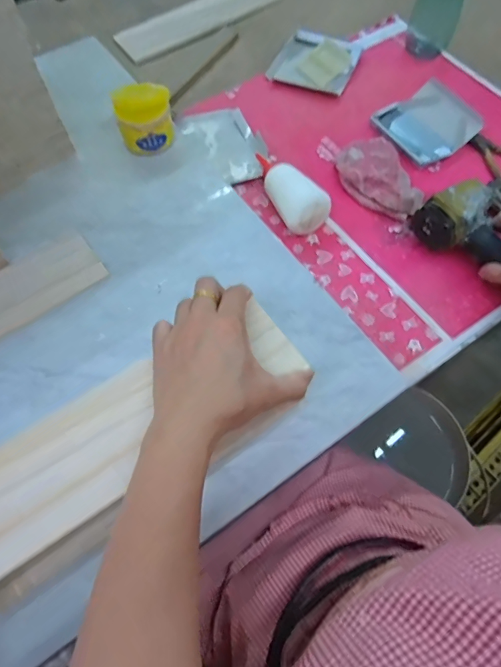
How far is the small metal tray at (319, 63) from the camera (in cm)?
75.3
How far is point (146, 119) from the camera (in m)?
0.588
